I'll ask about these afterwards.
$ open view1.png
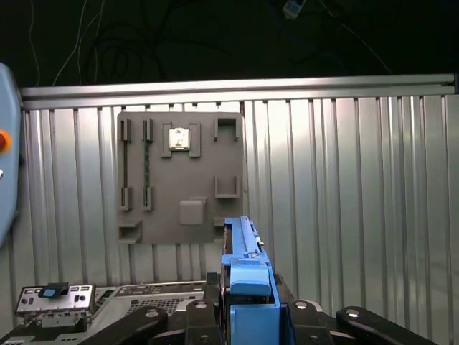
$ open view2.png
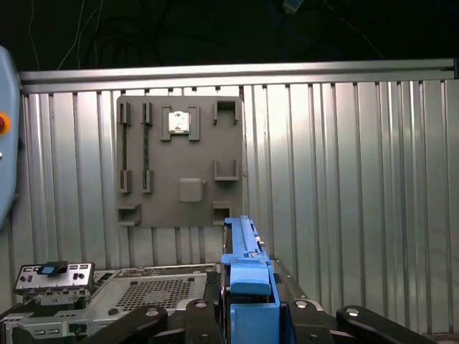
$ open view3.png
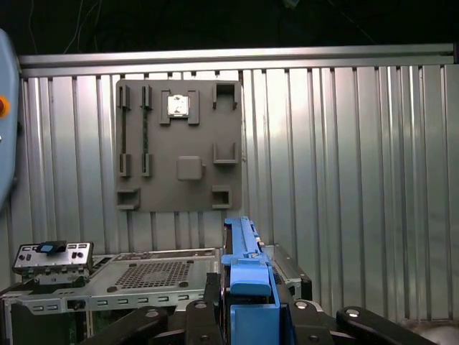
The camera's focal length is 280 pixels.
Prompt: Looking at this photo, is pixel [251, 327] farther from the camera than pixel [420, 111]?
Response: no

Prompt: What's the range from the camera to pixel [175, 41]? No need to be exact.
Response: roughly 1305 mm

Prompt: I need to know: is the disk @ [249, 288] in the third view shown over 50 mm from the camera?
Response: yes

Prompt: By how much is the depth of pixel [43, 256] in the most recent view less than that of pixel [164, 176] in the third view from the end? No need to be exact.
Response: 128 mm

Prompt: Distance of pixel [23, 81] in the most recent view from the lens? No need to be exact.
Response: roughly 472 mm

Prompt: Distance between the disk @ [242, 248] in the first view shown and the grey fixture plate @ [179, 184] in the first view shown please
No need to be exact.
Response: roughly 325 mm

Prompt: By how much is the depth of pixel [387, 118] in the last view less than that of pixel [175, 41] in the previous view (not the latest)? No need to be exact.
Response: 806 mm

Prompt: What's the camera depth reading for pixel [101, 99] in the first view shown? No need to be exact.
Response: roughly 474 mm

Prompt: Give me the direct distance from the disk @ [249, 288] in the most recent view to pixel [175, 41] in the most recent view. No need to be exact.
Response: roughly 1386 mm

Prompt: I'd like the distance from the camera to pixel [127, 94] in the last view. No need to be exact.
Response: roughly 454 mm

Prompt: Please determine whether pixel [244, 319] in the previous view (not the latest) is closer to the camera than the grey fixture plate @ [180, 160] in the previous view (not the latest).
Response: yes

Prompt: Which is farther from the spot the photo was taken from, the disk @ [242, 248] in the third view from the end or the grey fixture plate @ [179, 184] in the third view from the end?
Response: the grey fixture plate

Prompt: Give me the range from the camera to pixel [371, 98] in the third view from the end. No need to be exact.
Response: roughly 496 mm

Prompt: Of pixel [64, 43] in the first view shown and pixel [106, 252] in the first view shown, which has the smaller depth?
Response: pixel [106, 252] in the first view shown

